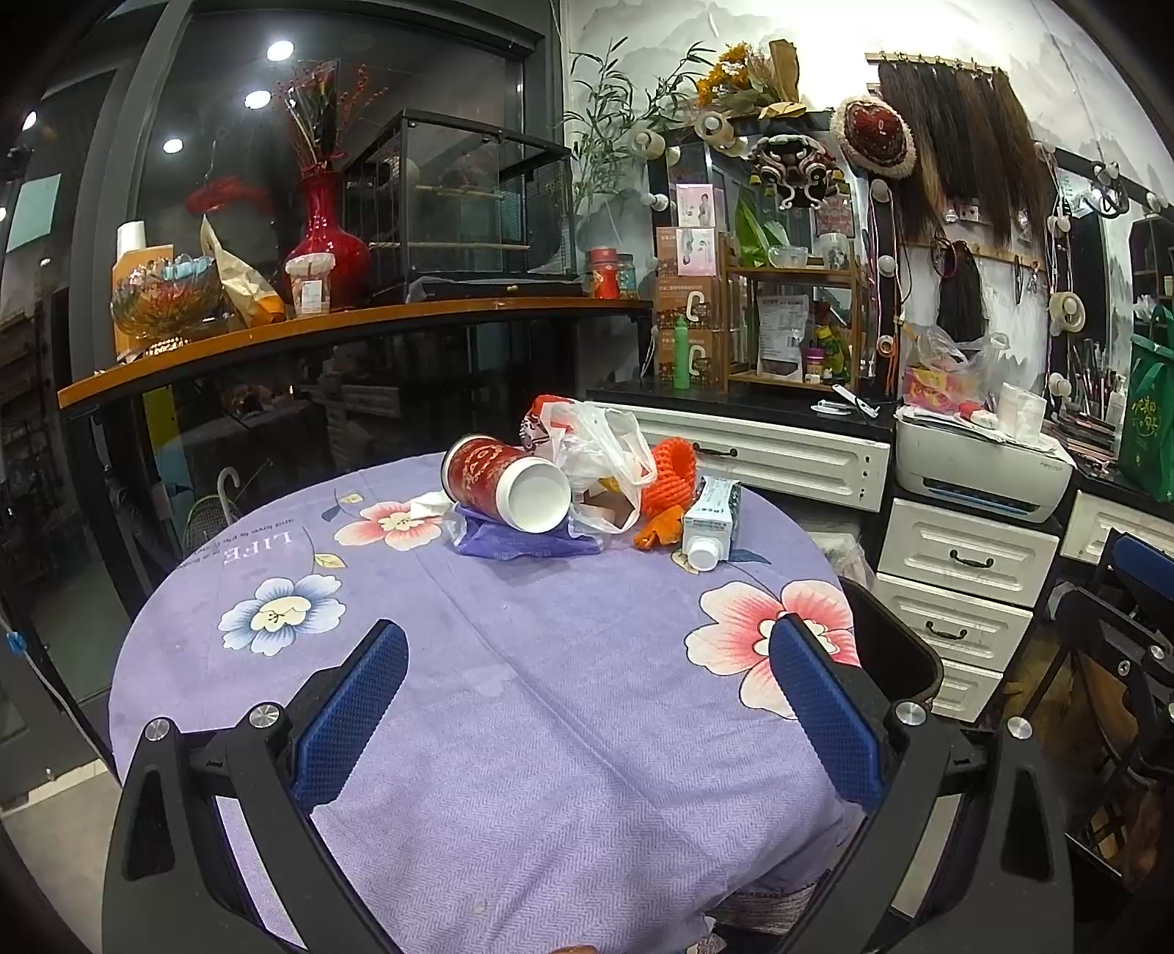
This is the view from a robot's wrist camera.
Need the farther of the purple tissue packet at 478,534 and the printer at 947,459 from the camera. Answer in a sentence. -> The more distant is the printer.
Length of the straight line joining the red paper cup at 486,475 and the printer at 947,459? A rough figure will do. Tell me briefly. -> roughly 81cm
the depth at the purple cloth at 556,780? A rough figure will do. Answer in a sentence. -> The camera is 20cm from the purple cloth at 556,780.
